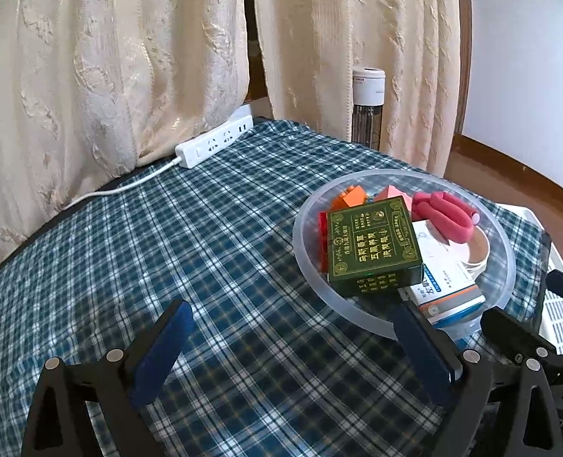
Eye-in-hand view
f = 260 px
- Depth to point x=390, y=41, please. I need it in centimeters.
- 62.8 cm
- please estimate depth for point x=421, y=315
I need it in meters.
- 0.086 m
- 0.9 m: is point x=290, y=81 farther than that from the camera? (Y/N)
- N
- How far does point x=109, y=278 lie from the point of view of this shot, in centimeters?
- 25.6 cm
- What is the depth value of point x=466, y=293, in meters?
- 0.158 m
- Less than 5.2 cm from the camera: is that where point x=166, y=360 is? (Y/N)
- N
